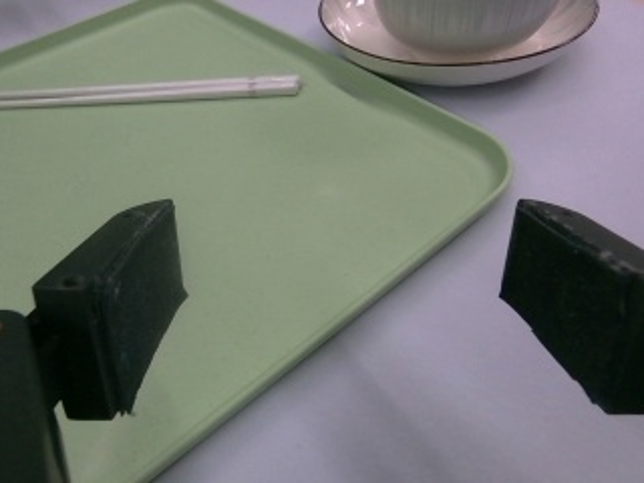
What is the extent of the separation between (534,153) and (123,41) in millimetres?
337

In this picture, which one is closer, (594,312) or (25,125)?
(594,312)

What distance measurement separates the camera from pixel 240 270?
7.89 inches

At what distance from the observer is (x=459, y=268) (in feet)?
0.63

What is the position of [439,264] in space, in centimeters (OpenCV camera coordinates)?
(5.3, 1.0, 19.6)

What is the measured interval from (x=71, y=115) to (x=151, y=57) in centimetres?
8.3

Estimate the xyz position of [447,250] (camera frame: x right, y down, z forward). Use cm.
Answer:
(5.7, 0.4, 20.0)

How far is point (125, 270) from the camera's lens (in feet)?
0.25

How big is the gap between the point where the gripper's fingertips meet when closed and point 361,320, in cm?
7.4

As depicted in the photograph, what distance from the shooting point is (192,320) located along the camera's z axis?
0.18 m

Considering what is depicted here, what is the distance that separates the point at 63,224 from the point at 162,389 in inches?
4.72

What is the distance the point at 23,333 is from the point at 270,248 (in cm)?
14.4

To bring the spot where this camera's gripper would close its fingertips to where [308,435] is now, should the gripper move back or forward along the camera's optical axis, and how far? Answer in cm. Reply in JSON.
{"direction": "forward", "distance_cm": 4.1}

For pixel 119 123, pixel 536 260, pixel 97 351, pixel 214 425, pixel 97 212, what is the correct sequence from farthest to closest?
pixel 119 123
pixel 97 212
pixel 214 425
pixel 536 260
pixel 97 351

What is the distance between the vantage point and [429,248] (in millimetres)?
189

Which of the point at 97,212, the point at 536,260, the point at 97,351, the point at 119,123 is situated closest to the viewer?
the point at 97,351

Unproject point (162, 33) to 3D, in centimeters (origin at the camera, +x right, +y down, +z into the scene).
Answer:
(-13.7, -17.9, 37.2)

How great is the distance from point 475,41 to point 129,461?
0.27 meters

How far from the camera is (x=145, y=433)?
15.6cm

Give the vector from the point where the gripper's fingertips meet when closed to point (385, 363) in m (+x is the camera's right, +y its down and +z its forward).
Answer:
(0.016, 0.040, 0.056)

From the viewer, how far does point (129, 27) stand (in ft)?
1.27

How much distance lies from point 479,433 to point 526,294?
0.243 ft

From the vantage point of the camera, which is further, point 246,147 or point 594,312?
point 246,147

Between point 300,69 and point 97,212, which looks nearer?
point 97,212

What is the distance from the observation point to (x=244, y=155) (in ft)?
0.83

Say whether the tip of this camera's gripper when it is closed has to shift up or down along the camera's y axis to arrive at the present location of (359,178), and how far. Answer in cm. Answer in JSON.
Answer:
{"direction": "up", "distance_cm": 4.0}

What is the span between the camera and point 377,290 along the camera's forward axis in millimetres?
178
